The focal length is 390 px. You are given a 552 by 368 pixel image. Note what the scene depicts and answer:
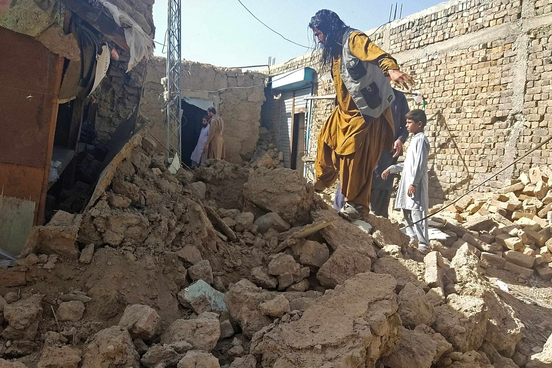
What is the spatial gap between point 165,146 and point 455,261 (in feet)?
17.0

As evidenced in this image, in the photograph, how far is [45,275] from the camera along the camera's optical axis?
7.70ft

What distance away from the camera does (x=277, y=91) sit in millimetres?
12265

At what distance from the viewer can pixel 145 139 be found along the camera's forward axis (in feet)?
14.1

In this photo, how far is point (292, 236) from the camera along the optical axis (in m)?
3.10

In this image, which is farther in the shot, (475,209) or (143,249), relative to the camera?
(475,209)

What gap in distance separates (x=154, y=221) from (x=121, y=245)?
31cm

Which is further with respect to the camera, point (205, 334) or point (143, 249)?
point (143, 249)

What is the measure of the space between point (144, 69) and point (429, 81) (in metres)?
5.34

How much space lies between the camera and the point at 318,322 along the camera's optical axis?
2.06 meters

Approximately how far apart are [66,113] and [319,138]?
9.44 feet

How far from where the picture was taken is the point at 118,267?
8.12 feet

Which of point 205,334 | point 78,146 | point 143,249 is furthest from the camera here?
point 78,146

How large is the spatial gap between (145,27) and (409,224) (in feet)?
13.7

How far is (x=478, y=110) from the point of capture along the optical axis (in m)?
6.95

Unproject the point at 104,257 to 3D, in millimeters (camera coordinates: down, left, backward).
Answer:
(475, 1107, -2496)

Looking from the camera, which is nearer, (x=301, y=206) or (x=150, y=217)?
(x=150, y=217)

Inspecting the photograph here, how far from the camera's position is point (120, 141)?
4387 mm

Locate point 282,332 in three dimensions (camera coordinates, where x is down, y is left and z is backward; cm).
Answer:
(77, -3, -202)

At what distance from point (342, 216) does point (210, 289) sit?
174cm

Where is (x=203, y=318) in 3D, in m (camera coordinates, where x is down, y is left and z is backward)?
(0.74, 0.40, -2.13)

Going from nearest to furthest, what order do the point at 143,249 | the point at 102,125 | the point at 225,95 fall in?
1. the point at 143,249
2. the point at 102,125
3. the point at 225,95

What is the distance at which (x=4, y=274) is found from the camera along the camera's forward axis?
2.27m
